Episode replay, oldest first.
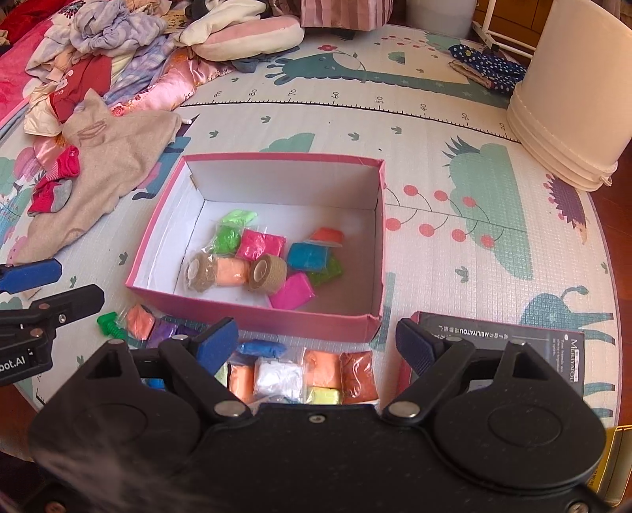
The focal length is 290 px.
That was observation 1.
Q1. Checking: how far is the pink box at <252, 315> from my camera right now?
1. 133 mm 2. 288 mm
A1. 2

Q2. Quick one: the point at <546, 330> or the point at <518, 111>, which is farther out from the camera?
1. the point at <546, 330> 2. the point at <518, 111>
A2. 2

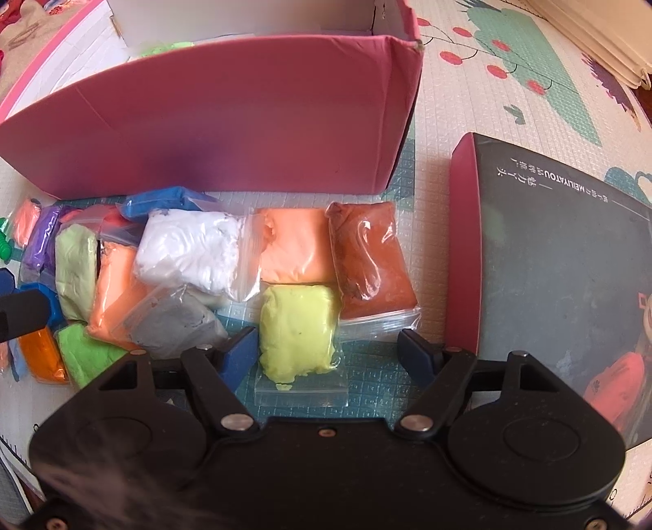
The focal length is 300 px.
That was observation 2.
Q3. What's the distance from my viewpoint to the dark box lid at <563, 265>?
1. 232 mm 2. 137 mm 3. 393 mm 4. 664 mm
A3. 2

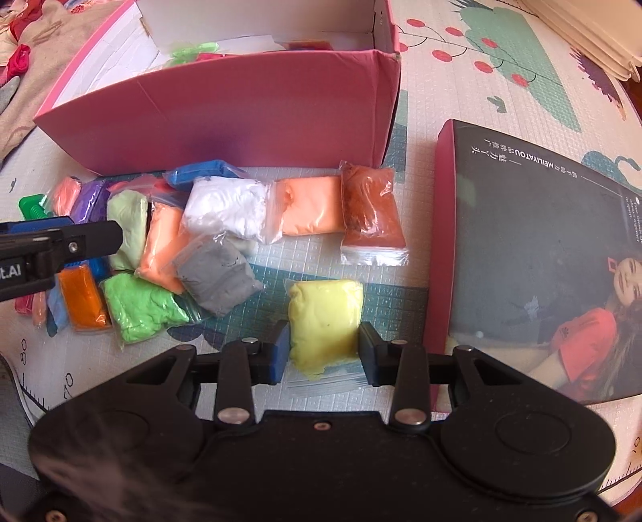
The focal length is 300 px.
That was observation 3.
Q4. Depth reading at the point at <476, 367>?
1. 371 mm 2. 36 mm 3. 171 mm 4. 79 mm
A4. 4

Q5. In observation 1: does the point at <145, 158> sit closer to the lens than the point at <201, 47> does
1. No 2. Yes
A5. 2

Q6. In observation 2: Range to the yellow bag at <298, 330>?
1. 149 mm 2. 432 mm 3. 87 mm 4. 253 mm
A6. 1

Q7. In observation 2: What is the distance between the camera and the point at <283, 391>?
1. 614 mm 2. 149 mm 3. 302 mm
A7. 2

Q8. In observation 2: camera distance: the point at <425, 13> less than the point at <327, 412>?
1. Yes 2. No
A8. 2

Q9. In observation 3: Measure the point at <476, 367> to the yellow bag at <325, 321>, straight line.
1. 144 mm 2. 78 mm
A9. 2

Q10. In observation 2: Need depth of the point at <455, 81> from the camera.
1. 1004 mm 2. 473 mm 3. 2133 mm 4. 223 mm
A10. 4

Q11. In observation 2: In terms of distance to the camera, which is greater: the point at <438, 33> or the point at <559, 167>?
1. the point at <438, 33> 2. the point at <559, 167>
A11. 1

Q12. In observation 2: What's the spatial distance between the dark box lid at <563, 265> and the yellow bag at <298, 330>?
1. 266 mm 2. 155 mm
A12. 2

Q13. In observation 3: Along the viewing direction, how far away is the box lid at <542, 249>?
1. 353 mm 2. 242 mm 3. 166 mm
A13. 3

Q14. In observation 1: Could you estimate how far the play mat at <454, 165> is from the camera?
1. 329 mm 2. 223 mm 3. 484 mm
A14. 3

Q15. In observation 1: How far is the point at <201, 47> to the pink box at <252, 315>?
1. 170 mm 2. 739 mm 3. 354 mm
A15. 2

